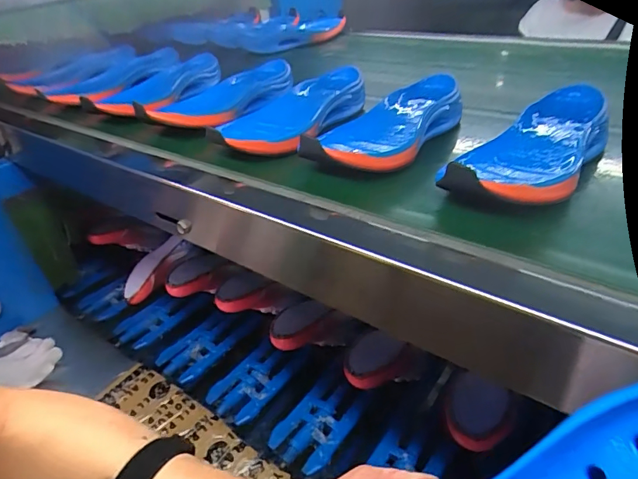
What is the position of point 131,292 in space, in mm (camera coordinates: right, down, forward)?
(-391, 112, 943)

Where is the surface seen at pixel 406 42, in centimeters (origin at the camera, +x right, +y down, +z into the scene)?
(16.8, -37.6, 86.2)

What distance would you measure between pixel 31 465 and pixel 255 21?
104.0 cm

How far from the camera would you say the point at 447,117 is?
515mm

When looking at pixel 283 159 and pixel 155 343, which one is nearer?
pixel 283 159

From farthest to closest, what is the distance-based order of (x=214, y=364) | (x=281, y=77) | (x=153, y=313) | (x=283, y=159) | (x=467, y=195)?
(x=153, y=313), (x=214, y=364), (x=281, y=77), (x=283, y=159), (x=467, y=195)

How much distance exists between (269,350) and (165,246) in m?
0.371

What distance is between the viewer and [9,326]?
846 mm

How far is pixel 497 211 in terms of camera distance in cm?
37.1

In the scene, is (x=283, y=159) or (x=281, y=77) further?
(x=281, y=77)

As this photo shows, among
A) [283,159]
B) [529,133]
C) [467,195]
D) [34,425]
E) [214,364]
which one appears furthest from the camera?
[214,364]

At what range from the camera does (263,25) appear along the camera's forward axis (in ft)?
3.368

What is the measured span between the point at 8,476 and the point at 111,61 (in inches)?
30.88

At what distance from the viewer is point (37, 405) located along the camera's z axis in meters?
0.313

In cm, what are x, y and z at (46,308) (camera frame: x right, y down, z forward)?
(-54.1, 13.6, 89.8)

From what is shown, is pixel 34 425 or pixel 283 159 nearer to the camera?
pixel 34 425

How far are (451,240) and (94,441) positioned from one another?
28.9 cm

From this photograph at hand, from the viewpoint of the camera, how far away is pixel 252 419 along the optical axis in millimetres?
710

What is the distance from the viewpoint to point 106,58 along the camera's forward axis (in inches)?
34.53

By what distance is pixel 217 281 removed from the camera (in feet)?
2.839

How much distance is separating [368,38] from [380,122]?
0.511 meters

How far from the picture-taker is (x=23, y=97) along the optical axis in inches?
30.09

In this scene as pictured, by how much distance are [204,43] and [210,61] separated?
0.302m
